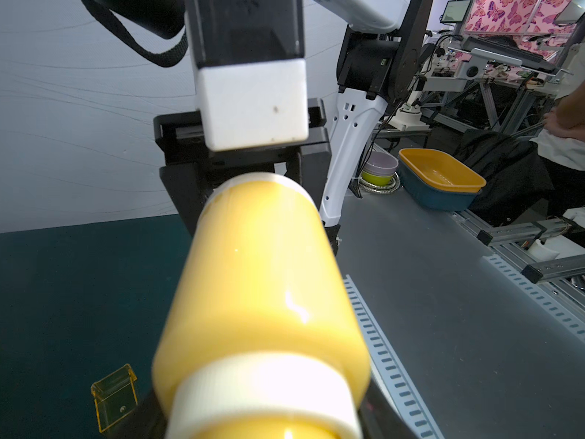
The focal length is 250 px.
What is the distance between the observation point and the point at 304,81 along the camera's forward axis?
0.226ft

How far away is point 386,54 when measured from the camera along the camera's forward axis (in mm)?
324

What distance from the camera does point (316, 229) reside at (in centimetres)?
9.3

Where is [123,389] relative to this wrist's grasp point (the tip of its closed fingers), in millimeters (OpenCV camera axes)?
(-230, 177, 235)

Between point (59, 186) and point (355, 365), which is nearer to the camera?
point (355, 365)

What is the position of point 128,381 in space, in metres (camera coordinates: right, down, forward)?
(-0.237, 0.218, 0.337)

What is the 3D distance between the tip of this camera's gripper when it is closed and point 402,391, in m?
0.38

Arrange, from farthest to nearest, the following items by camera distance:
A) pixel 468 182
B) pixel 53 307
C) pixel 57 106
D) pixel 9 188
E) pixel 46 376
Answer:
pixel 468 182
pixel 9 188
pixel 57 106
pixel 53 307
pixel 46 376

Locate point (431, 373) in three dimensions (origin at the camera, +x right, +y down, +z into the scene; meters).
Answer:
(0.209, 0.219, 0.408)

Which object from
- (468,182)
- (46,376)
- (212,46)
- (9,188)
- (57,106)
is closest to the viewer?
(212,46)

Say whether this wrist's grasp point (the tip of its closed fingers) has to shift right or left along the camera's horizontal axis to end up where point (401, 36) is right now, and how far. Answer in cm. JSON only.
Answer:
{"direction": "right", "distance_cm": 14.2}

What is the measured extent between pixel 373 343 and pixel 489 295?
28.3 cm

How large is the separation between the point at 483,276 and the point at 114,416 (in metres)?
0.70

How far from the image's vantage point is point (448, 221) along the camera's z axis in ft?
2.36

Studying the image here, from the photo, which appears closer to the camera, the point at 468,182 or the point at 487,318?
the point at 487,318

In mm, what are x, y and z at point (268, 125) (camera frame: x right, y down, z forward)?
(-7, -26, 70)

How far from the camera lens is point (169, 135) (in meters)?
0.14

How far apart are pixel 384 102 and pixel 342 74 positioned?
7.1 cm

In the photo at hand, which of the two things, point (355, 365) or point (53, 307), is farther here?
point (53, 307)

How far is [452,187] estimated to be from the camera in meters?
0.70

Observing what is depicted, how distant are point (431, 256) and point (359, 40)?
466 mm

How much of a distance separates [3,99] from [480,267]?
1064 millimetres

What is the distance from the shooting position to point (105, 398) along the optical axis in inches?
12.58

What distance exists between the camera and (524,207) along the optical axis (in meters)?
1.07

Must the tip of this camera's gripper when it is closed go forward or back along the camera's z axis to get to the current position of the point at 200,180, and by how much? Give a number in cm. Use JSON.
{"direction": "forward", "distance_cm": 4.4}

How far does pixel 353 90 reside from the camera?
0.36m
